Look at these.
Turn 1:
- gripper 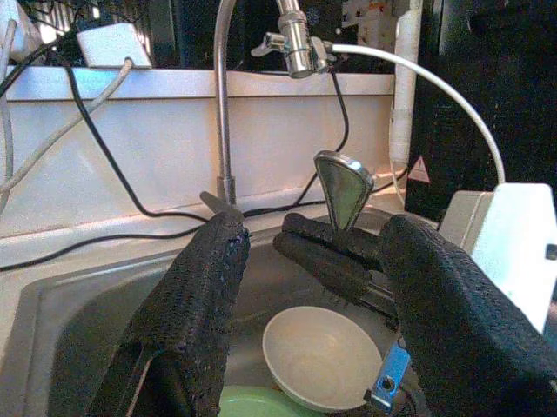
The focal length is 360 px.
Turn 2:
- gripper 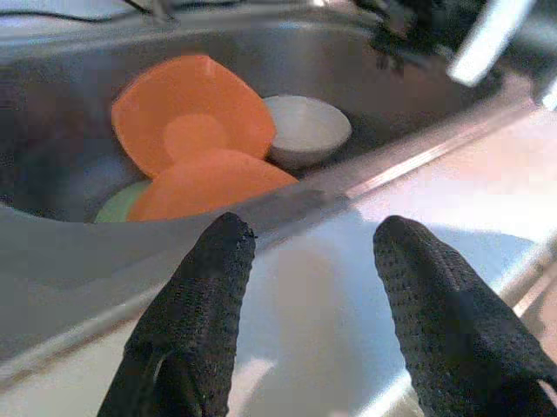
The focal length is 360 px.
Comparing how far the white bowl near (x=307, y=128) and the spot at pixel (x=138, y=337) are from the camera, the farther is the white bowl near (x=307, y=128).
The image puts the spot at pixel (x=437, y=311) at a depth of 6.5 centimeters.
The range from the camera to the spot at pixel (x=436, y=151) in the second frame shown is 21.7 centimeters.
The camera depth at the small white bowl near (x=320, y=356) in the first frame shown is 48.3 centimeters.
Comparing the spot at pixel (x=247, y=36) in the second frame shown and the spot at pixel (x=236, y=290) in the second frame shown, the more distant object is the spot at pixel (x=247, y=36) in the second frame shown.
